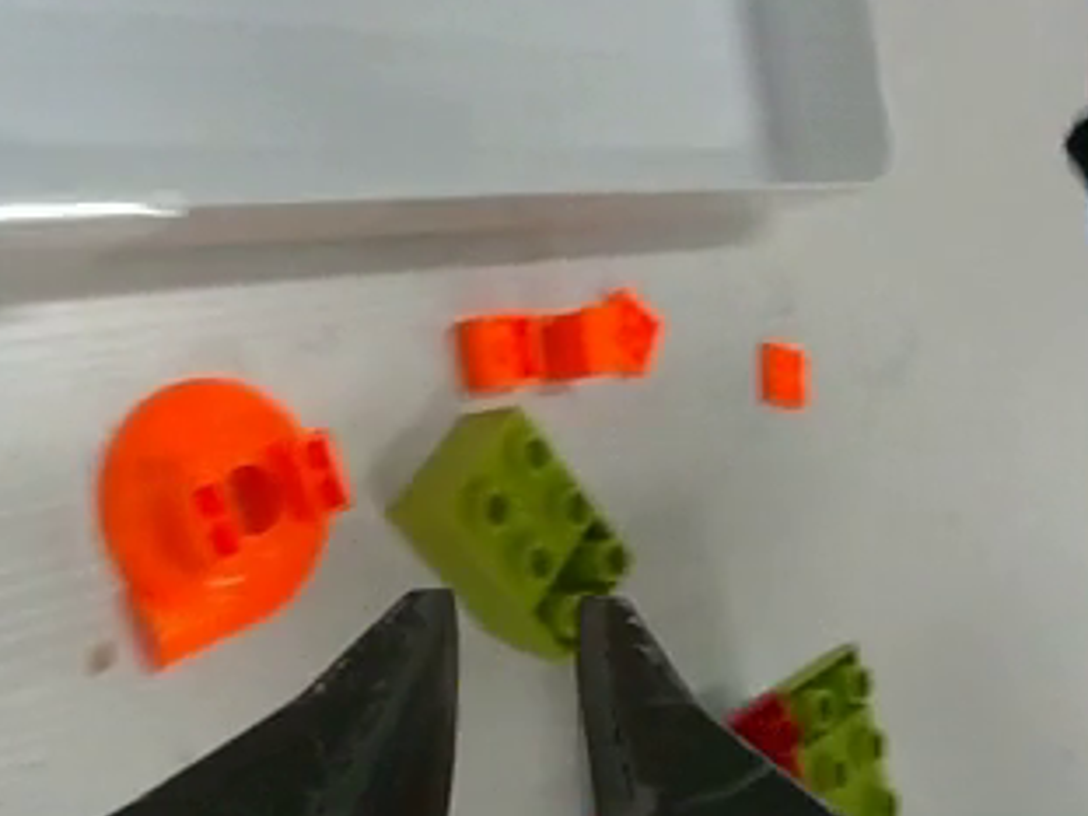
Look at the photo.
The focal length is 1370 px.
**If the lime green brick at (491,509) were mistakenly moved to exactly where the translucent orange round lego at (218,499) is, would it shift to the right or left?**
Left

**To bring the translucent orange round lego at (218,499) to the middle of the view, should the viewport pan right or left?**
Left

